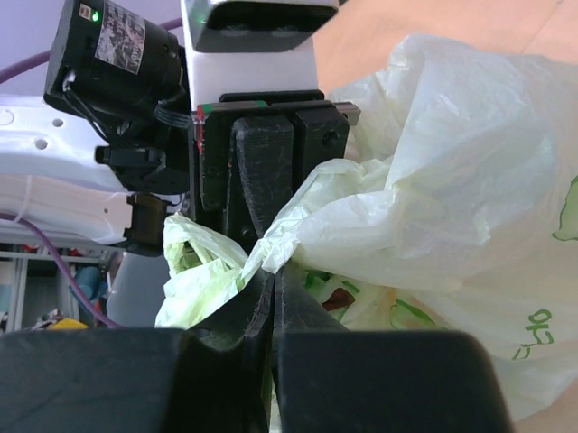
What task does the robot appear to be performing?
Handling a plastic bag
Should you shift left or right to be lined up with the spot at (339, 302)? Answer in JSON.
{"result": "right"}
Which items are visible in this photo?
The photo shows a whitish plastic bag, black gripper fingers, white and black robot arm parts, a purple cable, and a light orange-brown surface.
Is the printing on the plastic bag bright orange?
No, the printing on the plastic bag is green.
